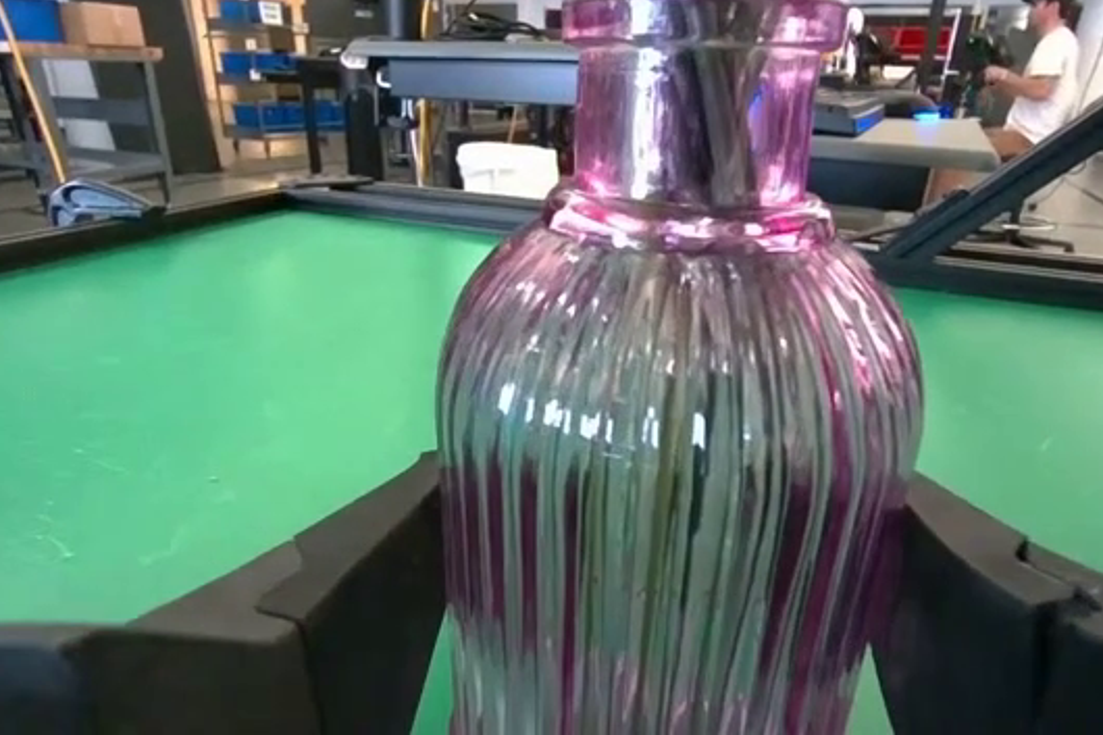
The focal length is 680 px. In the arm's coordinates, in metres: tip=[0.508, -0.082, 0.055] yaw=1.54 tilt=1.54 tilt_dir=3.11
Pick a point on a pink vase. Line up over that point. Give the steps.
Pink vase: pixel (679, 398)
Where the gripper would land: below the picture
Gap right in the picture ~ -0.002 m
Gap up in the picture ~ -0.030 m (as if seen from straight overhead; perspective puts the point's pixel above the landing spot)
Picture right, in the arm's axes = (cos(yaw), sin(yaw)) = (cos(1.54), sin(1.54)) = (0.031, 1.000)
Picture up, in the arm's axes = (-sin(yaw), cos(yaw)) = (-1.000, 0.031)
Move = gap right * picture right + gap up * picture up = -0.002 * (0.031, 1.000) + (-0.030) * (-1.000, 0.031) = (0.030, -0.003) m
Target = tip + move = (0.508, -0.082) + (0.030, -0.003) = (0.538, -0.085) m
Distance to move = sqrt(0.030**2 + (-0.003)**2) = 0.030 m
Already lined up (within 0.02 m)? 0.030 >= 0.02, so no
